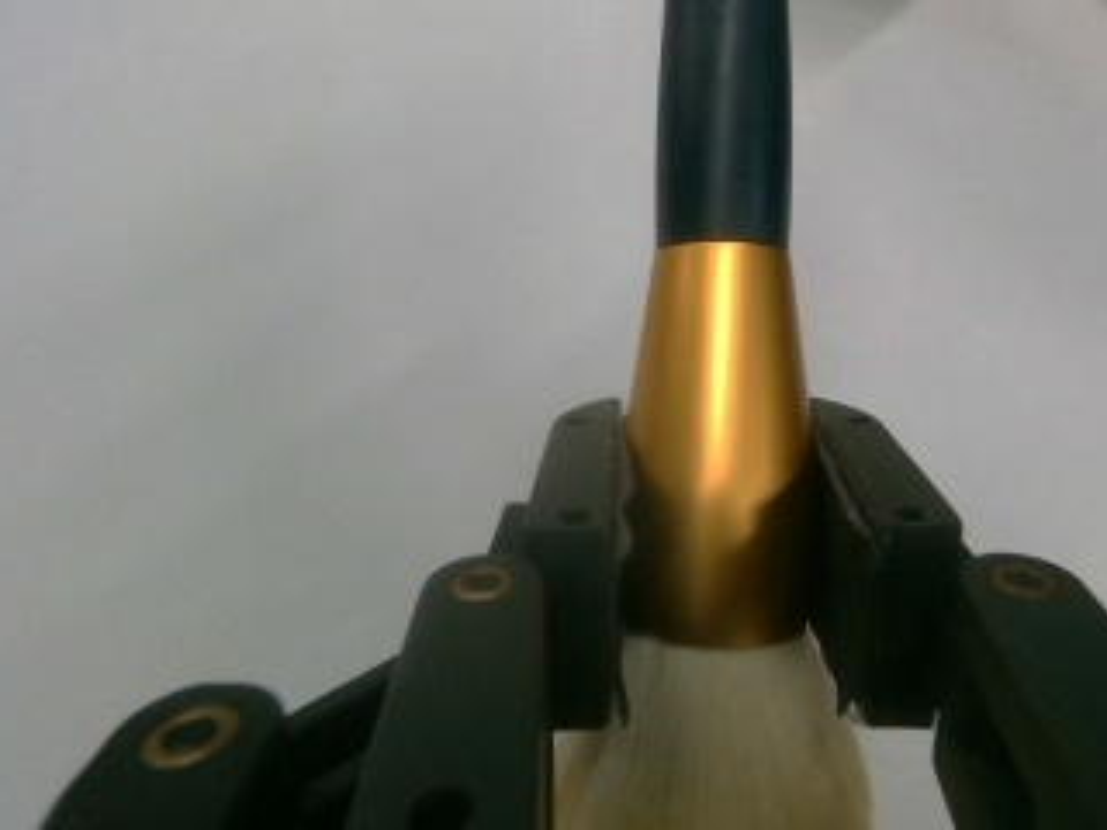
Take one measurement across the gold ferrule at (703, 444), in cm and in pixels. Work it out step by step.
Real size ≈ 1.8 cm
Opposite edges: (631, 444), (811, 444)
Size in pixels = 811 − 631 = 180 px
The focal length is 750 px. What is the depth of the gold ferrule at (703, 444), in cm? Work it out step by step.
Depth = focal length × real size ÷ size in pixels = 750 × 1.8 ÷ 180 = 7.5 cm
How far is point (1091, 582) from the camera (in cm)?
18.6
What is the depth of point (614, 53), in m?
0.23
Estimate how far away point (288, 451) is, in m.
0.17
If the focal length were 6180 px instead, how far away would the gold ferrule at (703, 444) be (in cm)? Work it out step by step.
Depth = focal length × real size ÷ size in pixels = 6180 × 1.8 ÷ 180 = 61.8 cm
